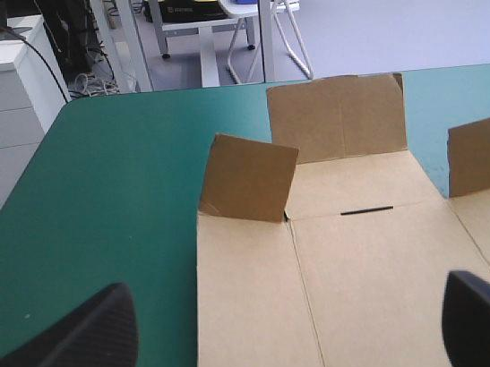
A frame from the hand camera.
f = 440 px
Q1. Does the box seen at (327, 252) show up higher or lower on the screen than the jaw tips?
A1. Higher.

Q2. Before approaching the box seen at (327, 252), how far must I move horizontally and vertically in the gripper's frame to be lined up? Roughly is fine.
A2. Right: 5 centimeters, down: 14 centimeters.

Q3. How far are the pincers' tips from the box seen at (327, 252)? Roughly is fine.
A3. About 32 centimeters.

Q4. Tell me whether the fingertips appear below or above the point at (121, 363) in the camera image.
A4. Above.

